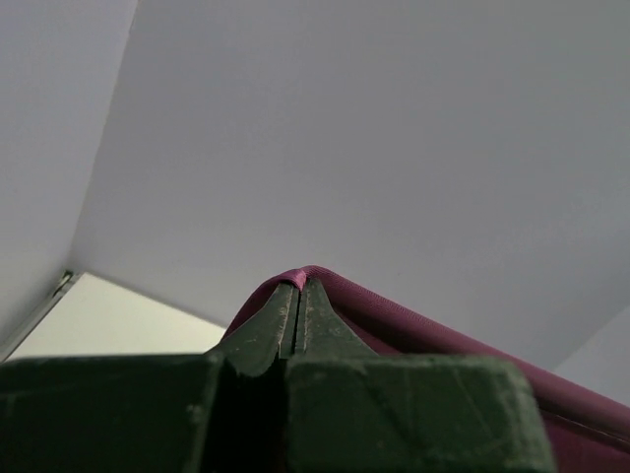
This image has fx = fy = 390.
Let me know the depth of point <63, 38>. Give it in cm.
46.8 centimetres
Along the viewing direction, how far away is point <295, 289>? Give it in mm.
127 millimetres
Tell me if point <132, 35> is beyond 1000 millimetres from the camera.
no
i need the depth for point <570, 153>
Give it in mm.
717 millimetres
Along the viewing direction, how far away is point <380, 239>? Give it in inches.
32.4 inches
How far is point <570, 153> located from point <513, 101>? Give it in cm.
16.1 centimetres
